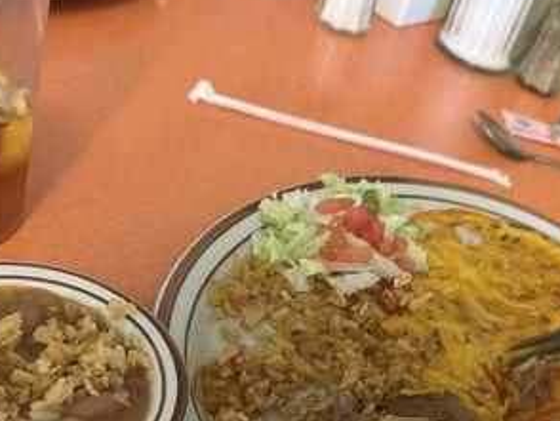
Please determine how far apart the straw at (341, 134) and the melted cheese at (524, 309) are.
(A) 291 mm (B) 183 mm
B

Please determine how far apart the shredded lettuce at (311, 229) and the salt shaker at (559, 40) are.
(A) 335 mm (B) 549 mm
A

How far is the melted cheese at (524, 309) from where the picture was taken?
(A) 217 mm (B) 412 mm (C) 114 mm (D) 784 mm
D

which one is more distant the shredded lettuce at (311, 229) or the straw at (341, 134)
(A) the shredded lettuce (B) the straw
B

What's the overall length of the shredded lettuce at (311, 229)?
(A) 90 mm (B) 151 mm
A

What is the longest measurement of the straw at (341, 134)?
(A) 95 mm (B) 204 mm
B

